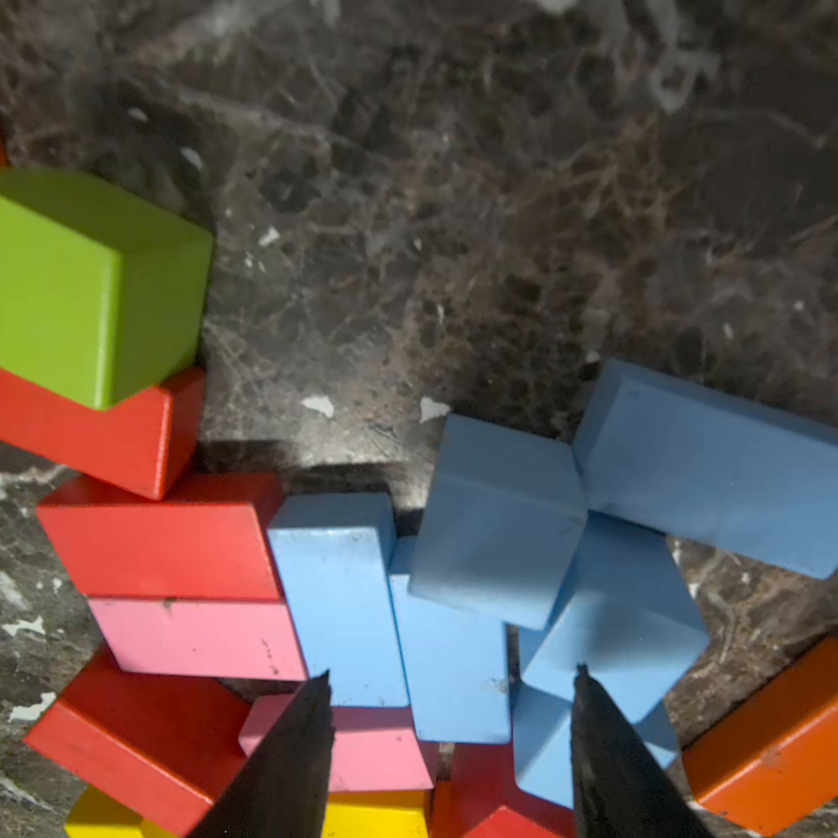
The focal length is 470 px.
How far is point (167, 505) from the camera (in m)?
0.12
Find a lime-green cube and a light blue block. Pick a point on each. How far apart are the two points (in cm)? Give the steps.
Lime-green cube: pixel (77, 269), depth: about 7.9 cm
Light blue block: pixel (505, 513), depth: about 8.9 cm
Offset across the image: about 8.3 cm
Depth offset = 8.9 - 7.9 = 1.0 cm
Total distance = sqrt(offset across the image^2 + depth offset^2) = sqrt(8.3^2 + 1.0^2) = 8.4 cm
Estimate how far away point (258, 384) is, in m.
0.12
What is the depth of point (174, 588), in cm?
12.8
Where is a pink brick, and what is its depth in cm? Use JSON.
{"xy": [166, 635], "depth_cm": 13.6}
